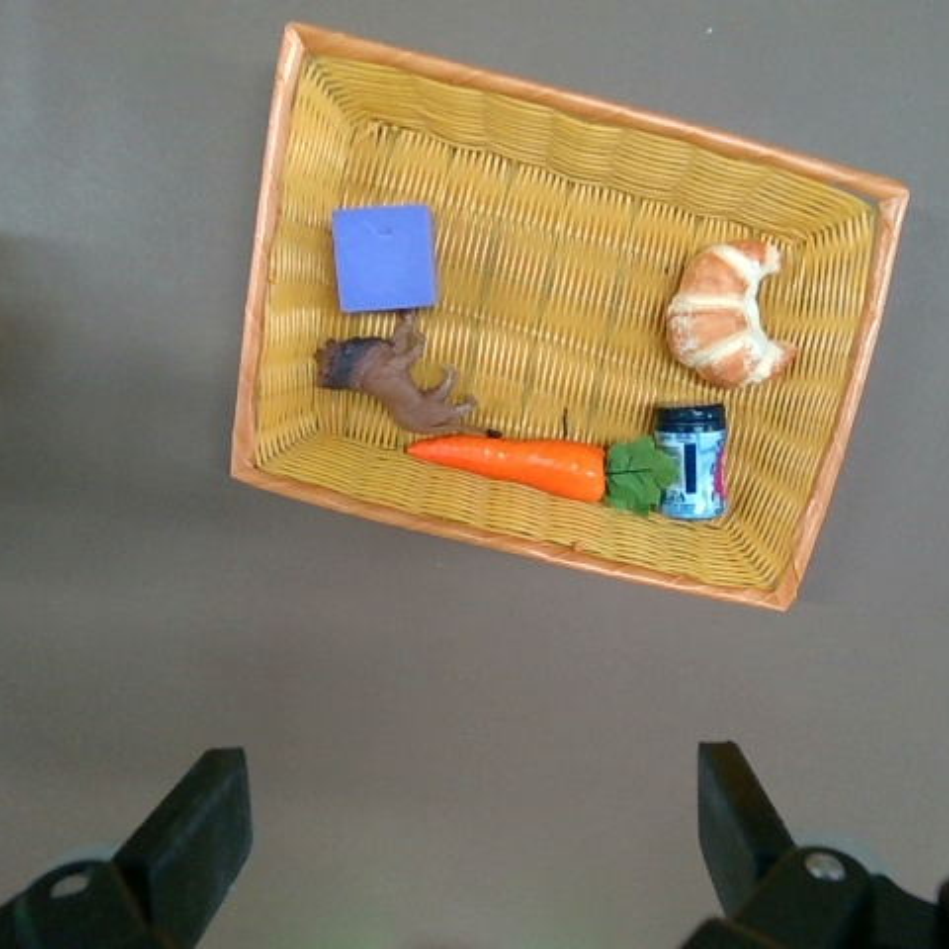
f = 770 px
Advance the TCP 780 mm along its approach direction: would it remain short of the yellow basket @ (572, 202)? No
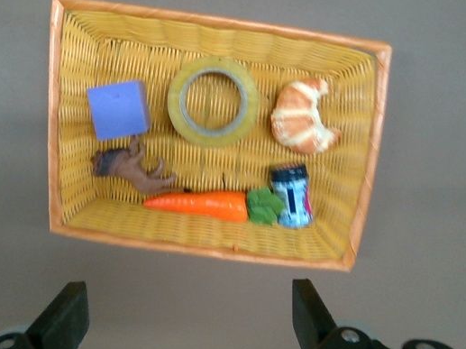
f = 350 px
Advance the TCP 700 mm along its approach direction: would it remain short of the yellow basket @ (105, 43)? No
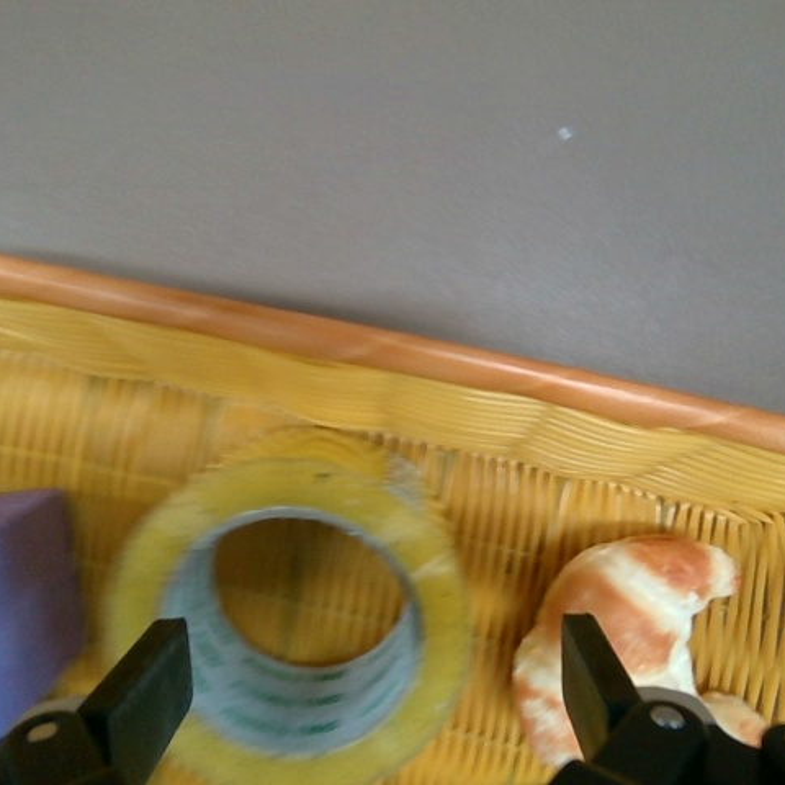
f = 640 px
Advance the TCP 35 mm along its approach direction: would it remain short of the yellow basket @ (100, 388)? Yes
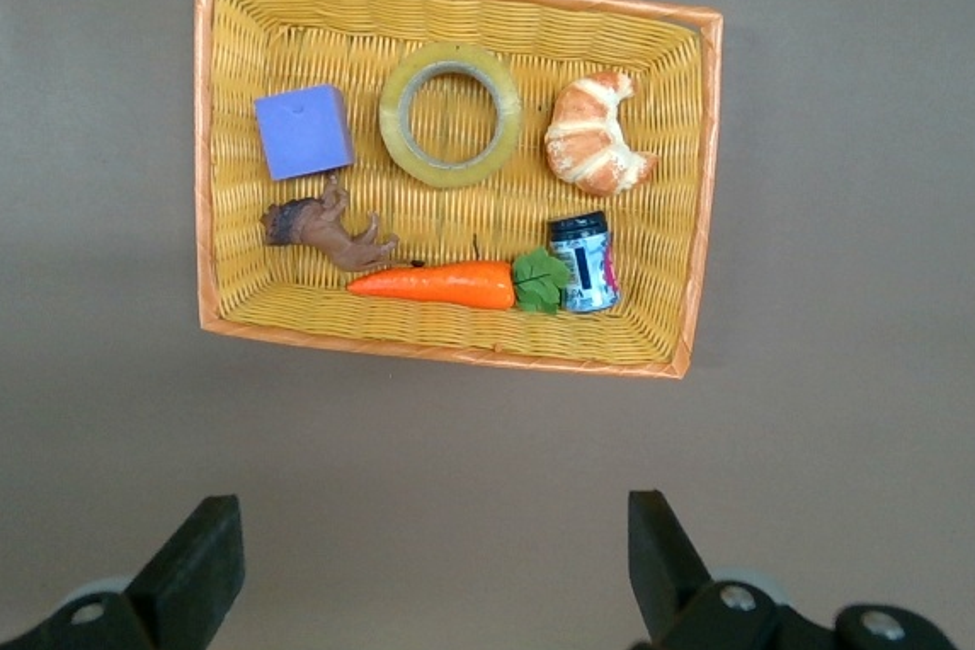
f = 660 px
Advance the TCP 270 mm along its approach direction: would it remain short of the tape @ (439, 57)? Yes
